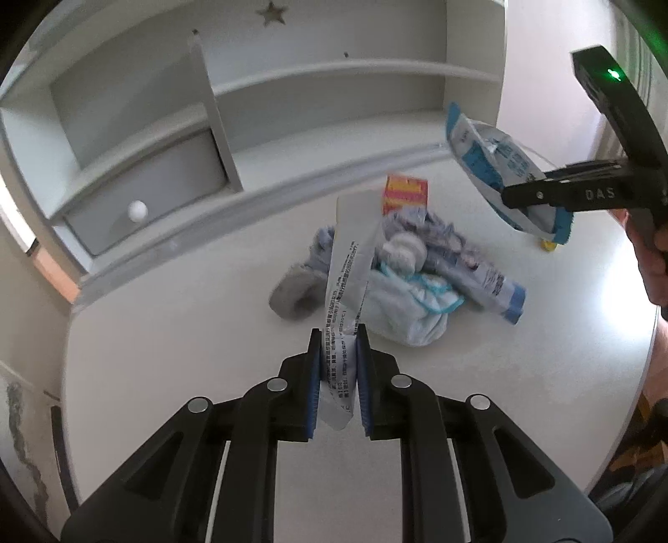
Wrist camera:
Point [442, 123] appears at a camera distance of 401 millimeters.
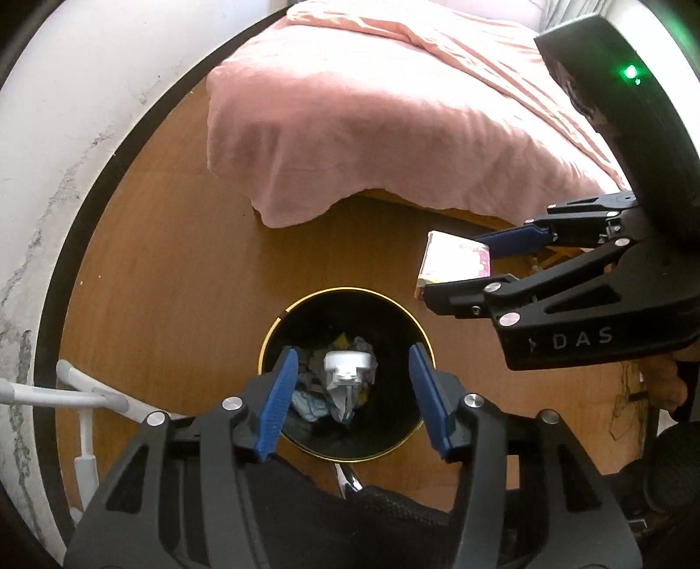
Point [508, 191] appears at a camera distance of 425 millimeters.
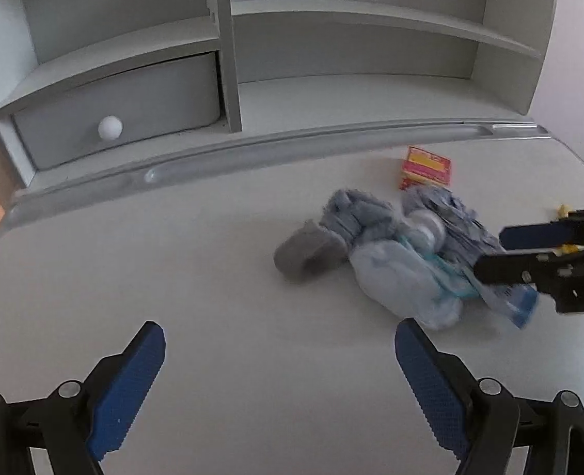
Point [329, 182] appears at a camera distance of 260 millimeters.
